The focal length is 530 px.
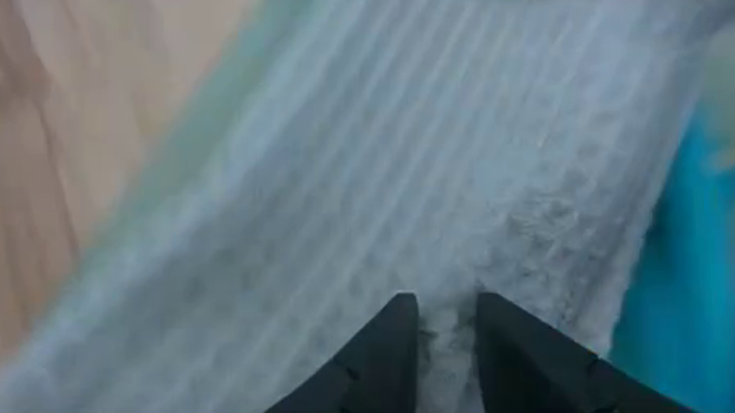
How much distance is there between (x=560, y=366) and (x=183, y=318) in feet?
0.44

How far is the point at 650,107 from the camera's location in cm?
15.7

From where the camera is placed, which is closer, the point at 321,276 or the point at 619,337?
the point at 619,337

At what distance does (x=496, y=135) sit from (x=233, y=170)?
93 mm

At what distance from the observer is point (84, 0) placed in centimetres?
24.1

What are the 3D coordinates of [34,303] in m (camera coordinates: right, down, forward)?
(-0.111, 0.033, 0.180)

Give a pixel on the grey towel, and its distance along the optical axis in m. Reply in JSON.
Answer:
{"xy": [410, 201], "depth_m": 0.171}

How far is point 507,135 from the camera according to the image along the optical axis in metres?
0.17

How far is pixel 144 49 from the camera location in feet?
0.74

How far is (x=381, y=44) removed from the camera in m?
0.21

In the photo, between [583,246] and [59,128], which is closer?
[583,246]

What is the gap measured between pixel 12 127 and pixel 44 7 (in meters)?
0.06

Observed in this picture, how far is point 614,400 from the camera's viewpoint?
0.198 feet

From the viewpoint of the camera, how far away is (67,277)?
183 mm

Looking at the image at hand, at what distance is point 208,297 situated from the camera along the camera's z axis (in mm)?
175

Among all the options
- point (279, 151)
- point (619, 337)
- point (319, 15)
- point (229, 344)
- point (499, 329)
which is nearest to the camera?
point (499, 329)

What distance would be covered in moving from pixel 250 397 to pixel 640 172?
13.1 cm

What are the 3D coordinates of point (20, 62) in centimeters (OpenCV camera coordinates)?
(-14.5, -6.0, 22.9)
